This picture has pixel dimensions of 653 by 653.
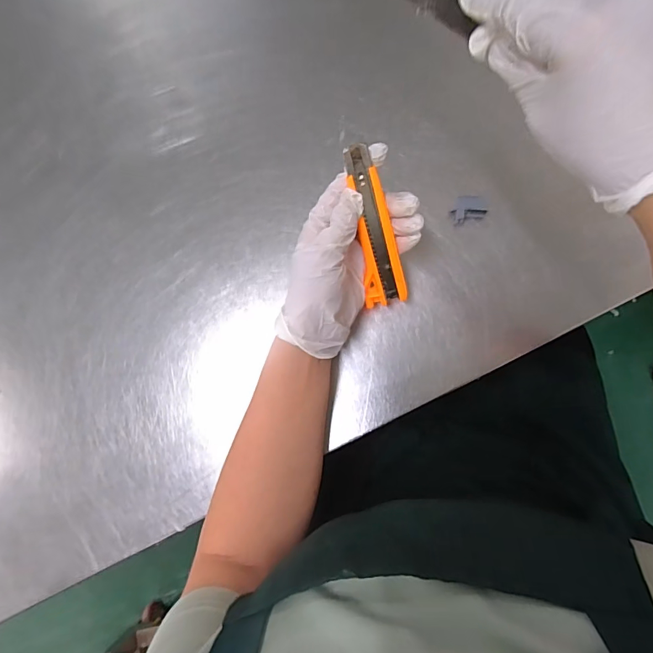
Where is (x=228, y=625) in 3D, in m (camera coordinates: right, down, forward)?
(-0.059, 0.179, 0.251)

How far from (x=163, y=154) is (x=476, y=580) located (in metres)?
0.482

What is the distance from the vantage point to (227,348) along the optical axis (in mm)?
419

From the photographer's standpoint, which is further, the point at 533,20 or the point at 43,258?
the point at 43,258

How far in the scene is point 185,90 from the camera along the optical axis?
47.2cm

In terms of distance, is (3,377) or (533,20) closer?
(533,20)

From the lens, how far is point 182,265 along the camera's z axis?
0.439 metres

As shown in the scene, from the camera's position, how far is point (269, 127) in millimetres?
454

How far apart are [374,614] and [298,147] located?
0.410m

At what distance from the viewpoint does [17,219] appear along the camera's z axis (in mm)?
459

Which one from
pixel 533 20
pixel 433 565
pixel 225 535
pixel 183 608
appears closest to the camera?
pixel 533 20

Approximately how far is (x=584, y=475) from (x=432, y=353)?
0.240m

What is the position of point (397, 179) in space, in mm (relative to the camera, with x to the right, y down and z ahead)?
(74, -153, 436)

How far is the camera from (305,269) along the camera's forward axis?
0.330 meters

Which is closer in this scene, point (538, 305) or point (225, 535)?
point (225, 535)

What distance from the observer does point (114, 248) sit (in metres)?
0.449

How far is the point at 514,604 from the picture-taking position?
219 millimetres

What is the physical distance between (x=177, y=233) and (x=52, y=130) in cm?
20.2

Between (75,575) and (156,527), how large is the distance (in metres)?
0.094

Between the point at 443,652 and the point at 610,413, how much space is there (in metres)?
0.491

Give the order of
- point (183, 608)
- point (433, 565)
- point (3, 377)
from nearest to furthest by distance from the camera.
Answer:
point (433, 565), point (183, 608), point (3, 377)

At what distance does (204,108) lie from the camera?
468 mm

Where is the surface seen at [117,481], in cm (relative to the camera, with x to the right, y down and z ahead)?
(-20.5, 15.2, 41.1)
